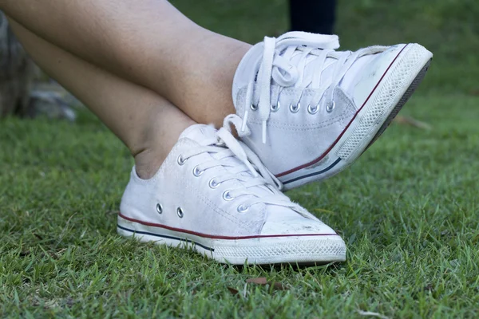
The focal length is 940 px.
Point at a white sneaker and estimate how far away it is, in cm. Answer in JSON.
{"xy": [223, 206], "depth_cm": 102.6}
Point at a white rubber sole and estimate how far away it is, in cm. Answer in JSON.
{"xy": [243, 246], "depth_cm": 98.9}
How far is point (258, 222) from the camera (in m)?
0.993
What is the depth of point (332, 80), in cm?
105.3
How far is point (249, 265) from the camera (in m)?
0.981
